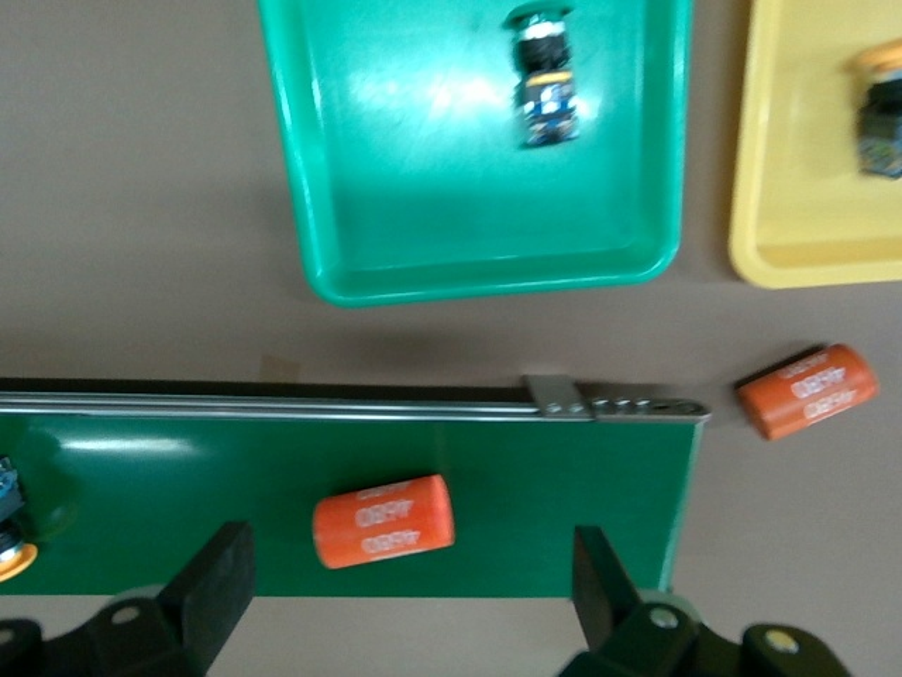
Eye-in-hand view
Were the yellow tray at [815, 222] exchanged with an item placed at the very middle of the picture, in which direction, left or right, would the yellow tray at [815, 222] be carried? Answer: Left
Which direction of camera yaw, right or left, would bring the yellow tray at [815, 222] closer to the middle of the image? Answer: Right
